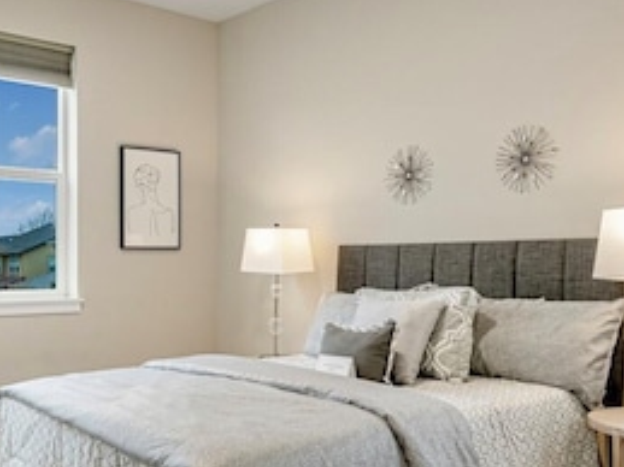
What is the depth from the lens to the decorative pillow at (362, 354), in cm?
303.0
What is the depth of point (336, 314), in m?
3.716
